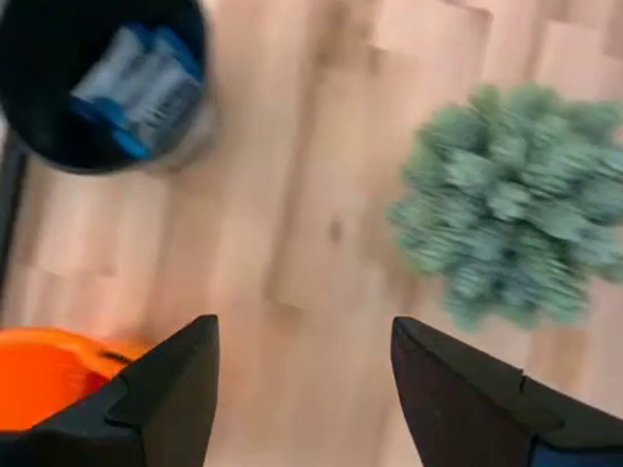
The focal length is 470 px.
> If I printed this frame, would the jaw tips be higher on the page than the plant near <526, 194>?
no
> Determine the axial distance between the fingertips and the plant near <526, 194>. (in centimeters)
about 14.3 centimeters
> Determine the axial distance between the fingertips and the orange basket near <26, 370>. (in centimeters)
about 18.6 centimeters
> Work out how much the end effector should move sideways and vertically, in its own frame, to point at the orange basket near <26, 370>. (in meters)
0.182 meters left, then 0.135 meters down
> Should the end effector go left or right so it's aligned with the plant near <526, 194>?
right
